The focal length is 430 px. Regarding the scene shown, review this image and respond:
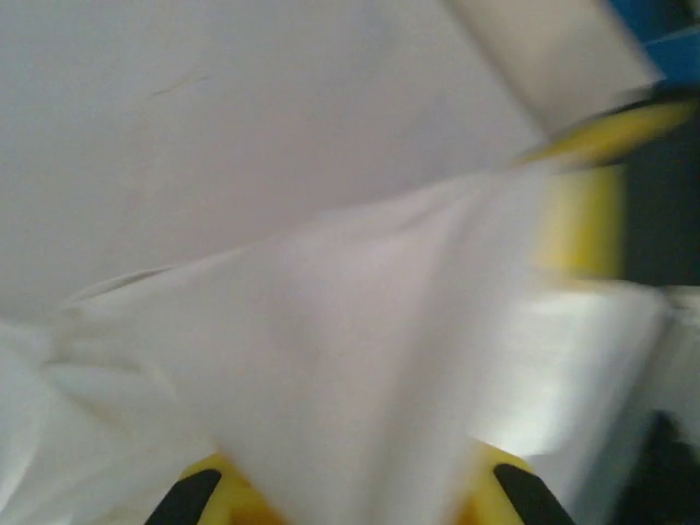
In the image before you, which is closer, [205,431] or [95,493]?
[95,493]

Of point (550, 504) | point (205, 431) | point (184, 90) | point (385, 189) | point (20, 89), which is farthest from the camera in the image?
point (385, 189)

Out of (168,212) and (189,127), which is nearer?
(168,212)

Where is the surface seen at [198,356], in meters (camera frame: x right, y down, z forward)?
(-0.095, 0.059, 0.269)

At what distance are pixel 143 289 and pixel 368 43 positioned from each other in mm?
367

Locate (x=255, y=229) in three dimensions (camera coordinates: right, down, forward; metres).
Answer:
(-0.072, -0.025, 0.324)

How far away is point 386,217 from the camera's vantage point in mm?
387

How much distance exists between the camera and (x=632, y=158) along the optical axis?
0.403 feet

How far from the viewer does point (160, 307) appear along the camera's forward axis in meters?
0.27

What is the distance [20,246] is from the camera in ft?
0.81

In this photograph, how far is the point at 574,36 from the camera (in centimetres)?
55.7

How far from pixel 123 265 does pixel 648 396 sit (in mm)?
544

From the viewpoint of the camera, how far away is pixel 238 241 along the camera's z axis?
1.032 feet

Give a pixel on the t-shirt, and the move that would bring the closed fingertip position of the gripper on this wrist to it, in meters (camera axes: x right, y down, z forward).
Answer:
(361, 329), offset (0.007, 0.016, 0.229)

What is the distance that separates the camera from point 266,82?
385mm

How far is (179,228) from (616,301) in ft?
1.65

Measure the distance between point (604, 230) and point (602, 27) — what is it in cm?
54.5

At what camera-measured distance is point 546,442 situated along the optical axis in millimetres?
382
